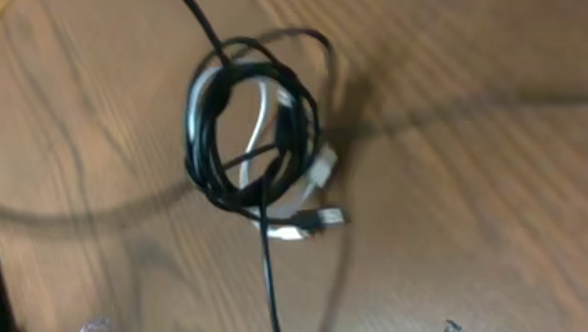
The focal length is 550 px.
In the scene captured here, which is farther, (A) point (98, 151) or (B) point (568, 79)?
(A) point (98, 151)

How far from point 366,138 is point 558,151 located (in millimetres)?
123

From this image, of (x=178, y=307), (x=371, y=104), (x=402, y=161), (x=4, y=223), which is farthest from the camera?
(x=4, y=223)

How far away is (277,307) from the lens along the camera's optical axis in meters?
0.375

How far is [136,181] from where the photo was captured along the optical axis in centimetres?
49.4

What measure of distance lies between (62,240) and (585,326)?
448 mm

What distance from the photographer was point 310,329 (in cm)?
35.6

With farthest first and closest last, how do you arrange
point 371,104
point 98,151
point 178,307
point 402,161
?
point 98,151 → point 178,307 → point 371,104 → point 402,161

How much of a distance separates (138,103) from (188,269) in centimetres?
19.0

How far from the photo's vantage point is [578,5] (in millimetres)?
343

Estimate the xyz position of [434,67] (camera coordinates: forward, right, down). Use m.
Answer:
(0.378, 0.095, -0.066)

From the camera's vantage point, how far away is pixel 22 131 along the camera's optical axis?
2.055 feet

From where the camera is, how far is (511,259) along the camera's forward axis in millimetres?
310

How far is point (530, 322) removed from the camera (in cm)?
29.4

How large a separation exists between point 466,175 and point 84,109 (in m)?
0.410

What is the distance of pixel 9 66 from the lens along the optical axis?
69.6 cm

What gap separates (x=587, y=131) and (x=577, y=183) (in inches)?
1.22

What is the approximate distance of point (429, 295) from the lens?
1.068 ft

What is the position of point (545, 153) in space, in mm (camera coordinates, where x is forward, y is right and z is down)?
(322, 145, -7)

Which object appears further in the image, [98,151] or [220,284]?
[98,151]

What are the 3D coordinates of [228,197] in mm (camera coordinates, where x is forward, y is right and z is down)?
(365, -44, 21)

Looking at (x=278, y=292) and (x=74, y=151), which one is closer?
(x=278, y=292)

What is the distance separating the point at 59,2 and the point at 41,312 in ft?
1.284
